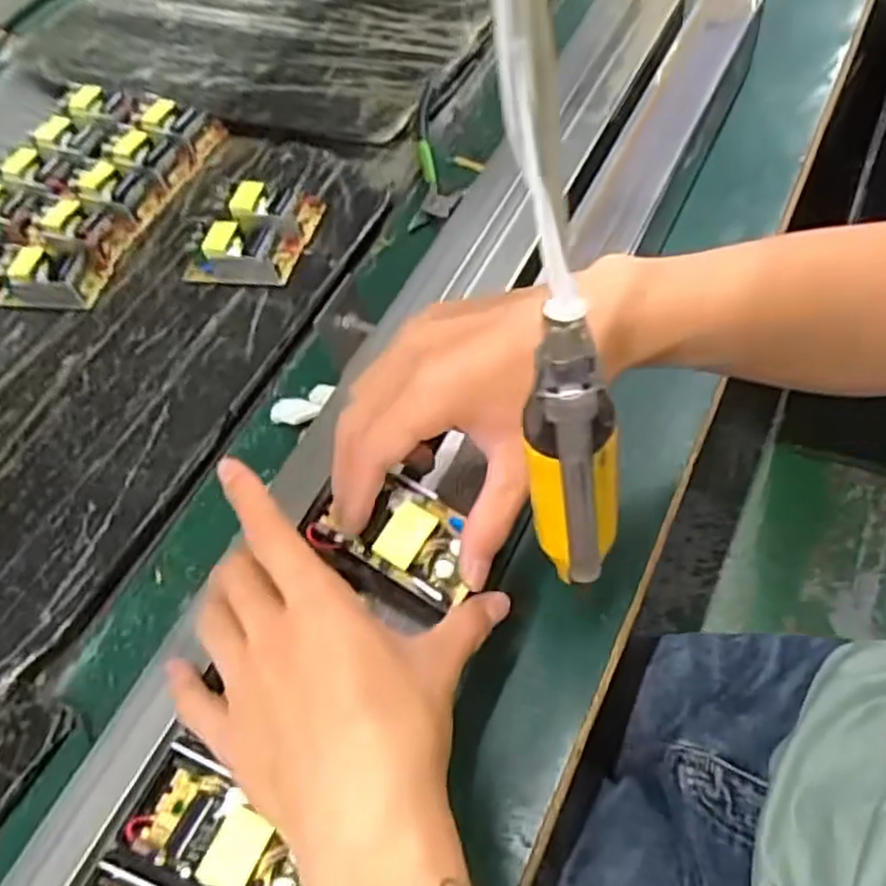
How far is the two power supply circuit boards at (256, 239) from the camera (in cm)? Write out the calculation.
Endpoints: (193, 232), (317, 232)
True size ≈ 9.5 cm
Size in the image = 317 - 193 = 124 px
Focal length ≈ 700 px
Distance = focal length × true size / size in the image = 700 × 9.5 / 124 = 53.6 cm
